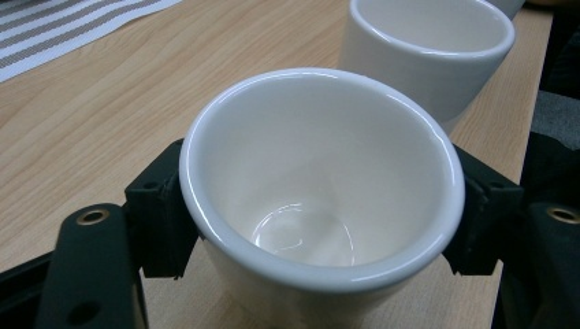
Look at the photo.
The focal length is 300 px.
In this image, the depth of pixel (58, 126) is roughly 0.162 m.
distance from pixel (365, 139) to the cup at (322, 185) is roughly 0.029 m
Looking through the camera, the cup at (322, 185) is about 0.119 m away.
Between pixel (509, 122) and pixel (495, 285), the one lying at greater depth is pixel (509, 122).
